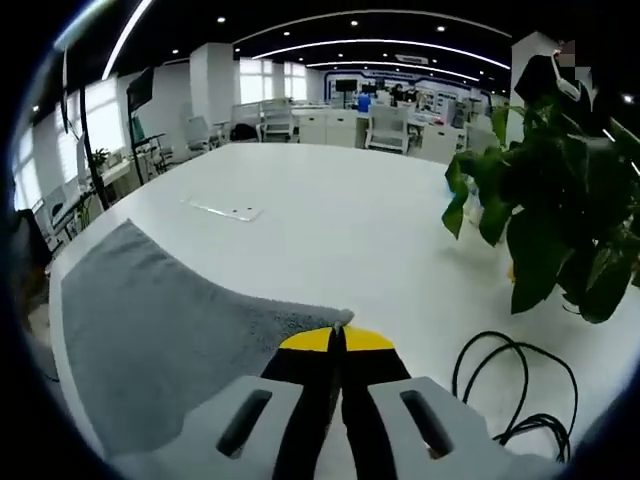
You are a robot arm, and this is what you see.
camera range to the white table at pixel (330, 220) (centimetres): 41
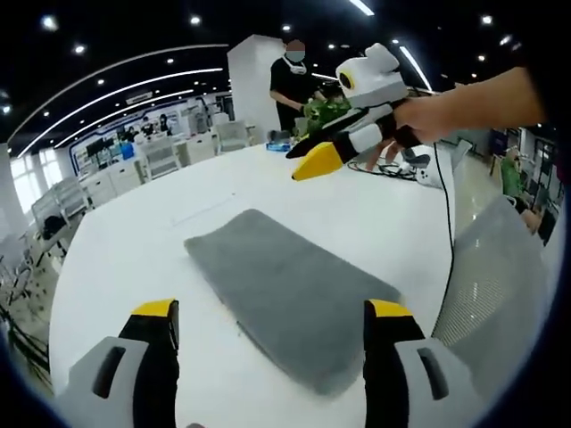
camera range to the green plant at pixel (326, 111) (centimetres): 71
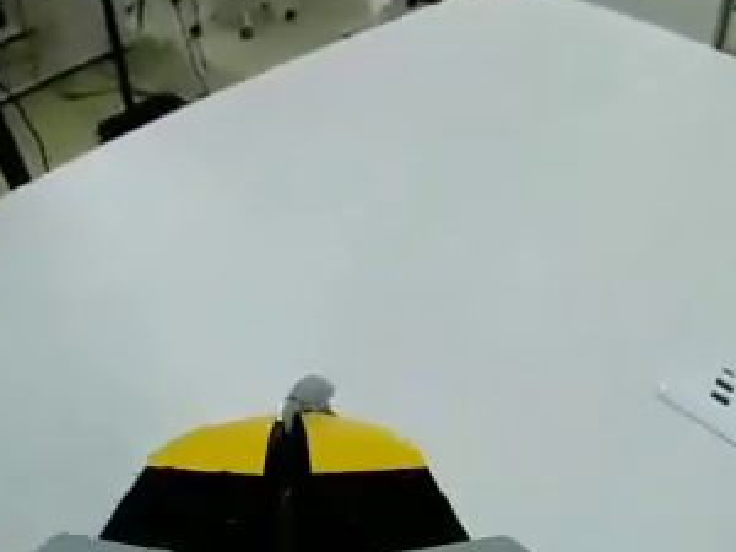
camera range to the spot at pixel (177, 87) (centimetres): 215
